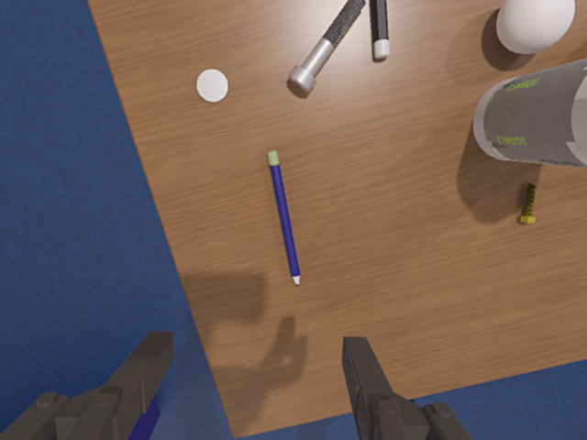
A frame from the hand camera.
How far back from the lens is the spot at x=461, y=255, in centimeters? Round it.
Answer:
30 cm.
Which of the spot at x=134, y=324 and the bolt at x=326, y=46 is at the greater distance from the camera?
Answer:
The spot at x=134, y=324.
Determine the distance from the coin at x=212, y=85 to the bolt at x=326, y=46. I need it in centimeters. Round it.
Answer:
8 cm.
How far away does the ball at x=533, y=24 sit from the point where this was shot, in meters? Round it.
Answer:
0.23 m.
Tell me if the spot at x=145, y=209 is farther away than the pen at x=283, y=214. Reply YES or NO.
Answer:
YES.
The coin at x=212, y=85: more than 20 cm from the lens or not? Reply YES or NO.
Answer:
YES.
